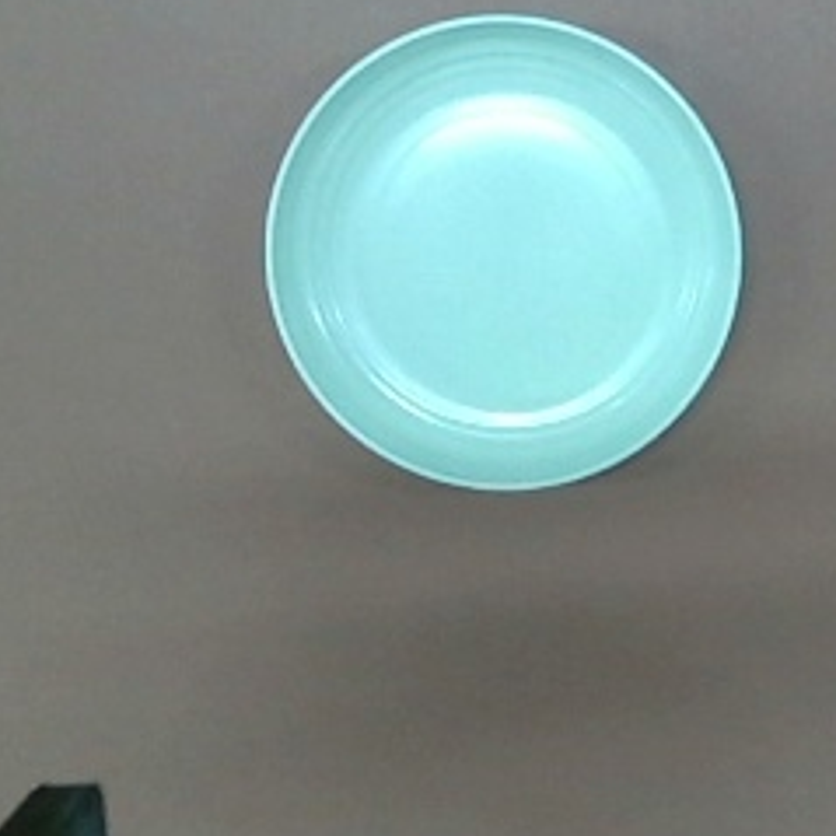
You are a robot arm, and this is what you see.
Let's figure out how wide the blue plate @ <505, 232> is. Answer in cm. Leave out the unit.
19.6
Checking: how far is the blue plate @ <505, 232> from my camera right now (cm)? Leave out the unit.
58.2
